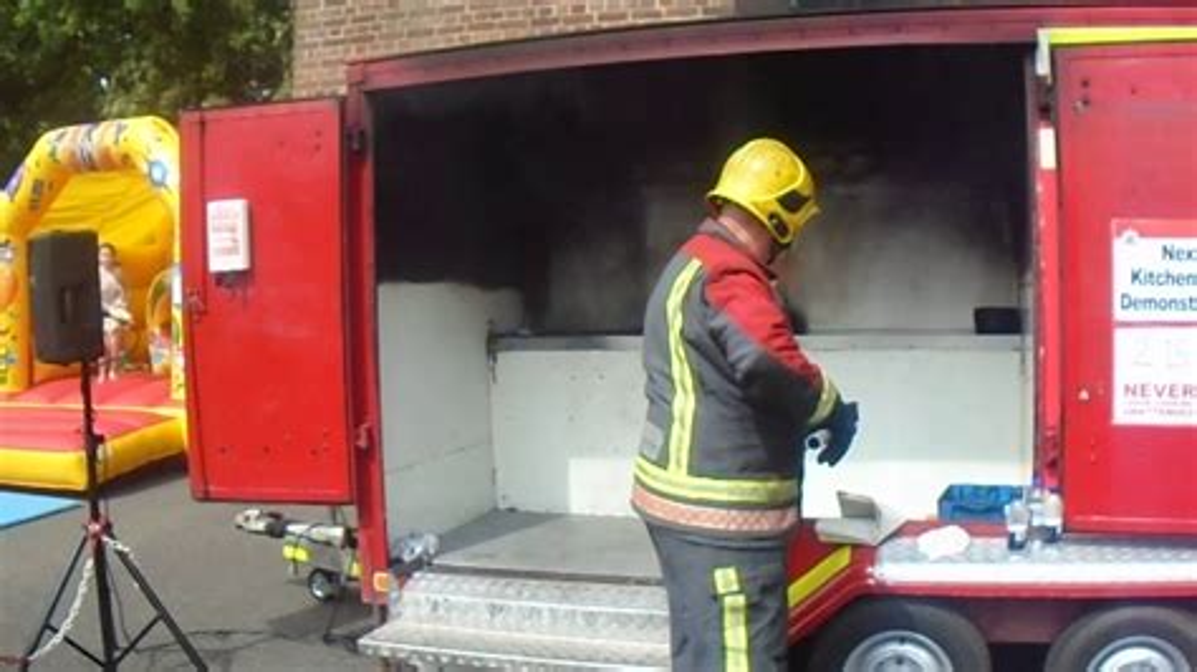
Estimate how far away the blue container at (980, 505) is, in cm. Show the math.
Edge pixels: (937, 499), (1021, 499)
Physical span ≈ 29.8 cm
Span in the image = 1021 − 937 = 84 px
Focal length ≈ 1420 px
Depth = focal length × physical span / span in the image = 1420 × 29.8 / 84 = 503.8 cm
